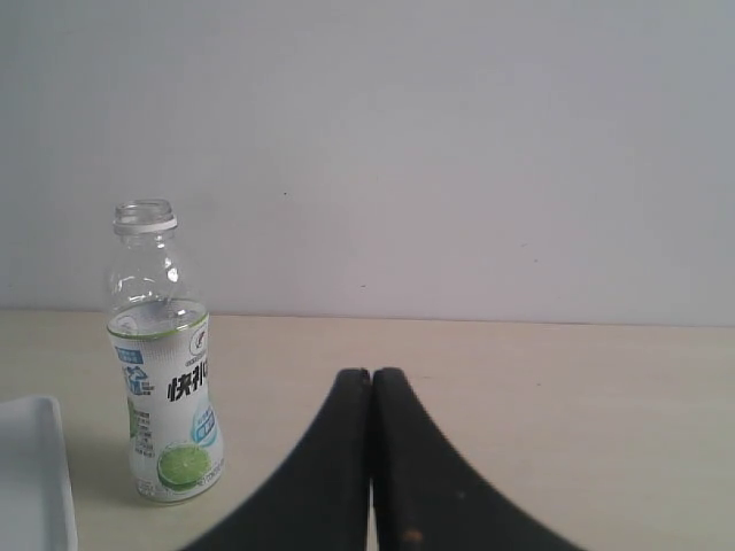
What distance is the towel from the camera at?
No towel visible
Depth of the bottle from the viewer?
Approximately 40.6 cm
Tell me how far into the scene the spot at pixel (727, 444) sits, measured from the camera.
Approximately 48.8 cm
